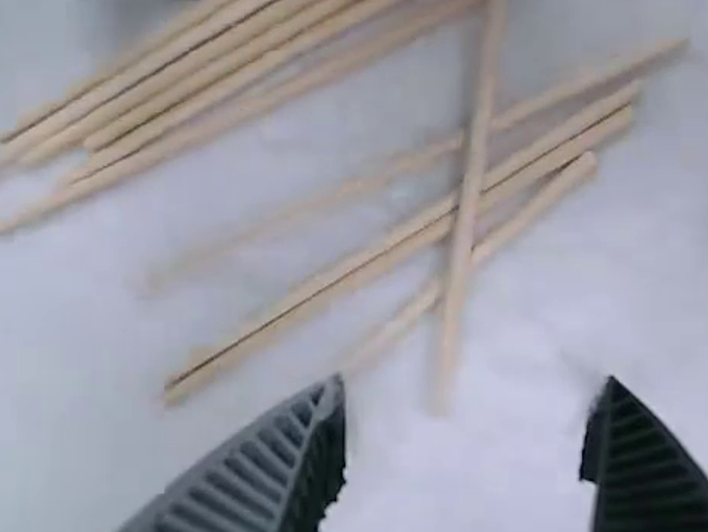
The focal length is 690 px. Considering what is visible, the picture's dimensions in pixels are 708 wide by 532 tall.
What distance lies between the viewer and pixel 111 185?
0.828 ft

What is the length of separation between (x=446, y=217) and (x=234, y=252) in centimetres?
7.6

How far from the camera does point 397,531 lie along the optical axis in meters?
0.26

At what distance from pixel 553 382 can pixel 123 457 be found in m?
0.17

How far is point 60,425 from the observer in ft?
0.92

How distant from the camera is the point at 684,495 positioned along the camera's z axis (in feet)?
0.30

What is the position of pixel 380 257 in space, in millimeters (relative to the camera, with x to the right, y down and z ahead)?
(9, -3, 234)

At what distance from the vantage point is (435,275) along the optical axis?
23.1cm

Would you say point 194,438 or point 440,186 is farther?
point 194,438

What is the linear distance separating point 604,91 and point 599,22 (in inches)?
0.79

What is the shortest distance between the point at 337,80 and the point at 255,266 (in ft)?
0.23

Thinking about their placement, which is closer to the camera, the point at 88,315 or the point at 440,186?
the point at 440,186

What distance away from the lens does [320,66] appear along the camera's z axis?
22.7 centimetres

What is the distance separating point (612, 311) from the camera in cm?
22.1

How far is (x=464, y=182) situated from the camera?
22.2cm

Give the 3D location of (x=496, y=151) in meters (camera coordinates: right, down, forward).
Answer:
(0.045, -0.036, 0.219)
